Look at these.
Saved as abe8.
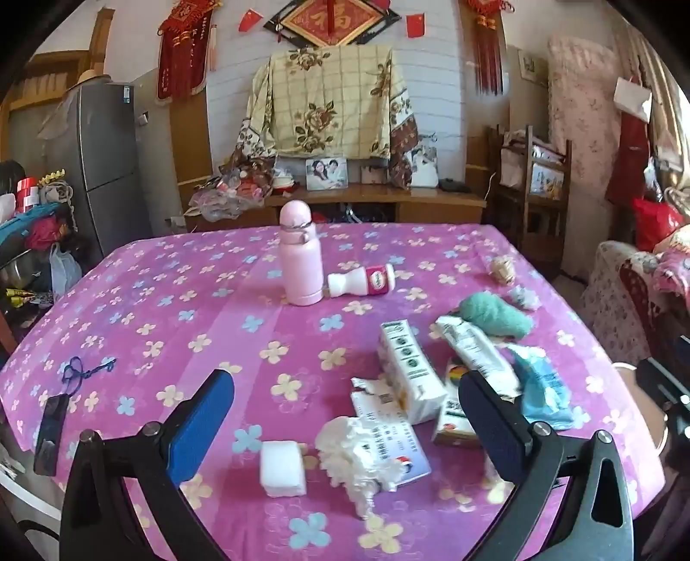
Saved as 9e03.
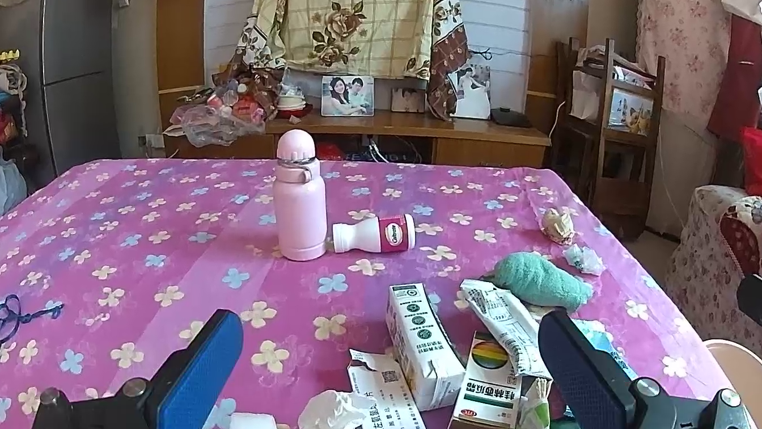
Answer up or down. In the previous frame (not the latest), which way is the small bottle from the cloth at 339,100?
down

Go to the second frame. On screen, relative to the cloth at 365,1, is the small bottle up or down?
down

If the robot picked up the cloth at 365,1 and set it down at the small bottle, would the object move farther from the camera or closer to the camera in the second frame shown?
closer

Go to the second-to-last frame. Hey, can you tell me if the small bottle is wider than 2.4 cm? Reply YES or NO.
YES

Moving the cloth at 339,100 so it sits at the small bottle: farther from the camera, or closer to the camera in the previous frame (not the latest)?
closer

